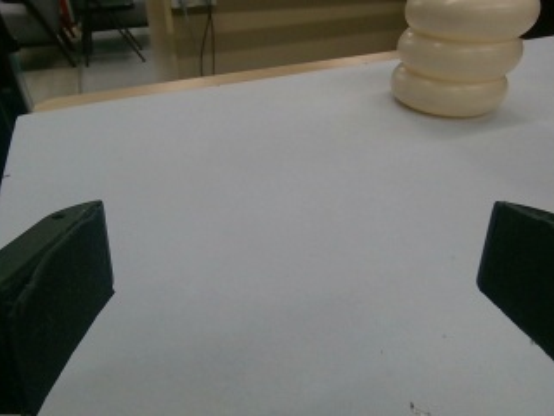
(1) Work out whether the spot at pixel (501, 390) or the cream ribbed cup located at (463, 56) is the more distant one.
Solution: The cream ribbed cup located at (463, 56).
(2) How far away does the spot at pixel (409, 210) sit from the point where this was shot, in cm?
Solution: 23.9 cm.
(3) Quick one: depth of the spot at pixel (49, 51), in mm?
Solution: 3190 mm.
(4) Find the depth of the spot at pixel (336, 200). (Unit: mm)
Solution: 247 mm.
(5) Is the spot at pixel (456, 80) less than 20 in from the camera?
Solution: Yes.
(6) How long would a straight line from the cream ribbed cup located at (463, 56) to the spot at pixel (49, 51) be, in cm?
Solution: 381.4 cm.
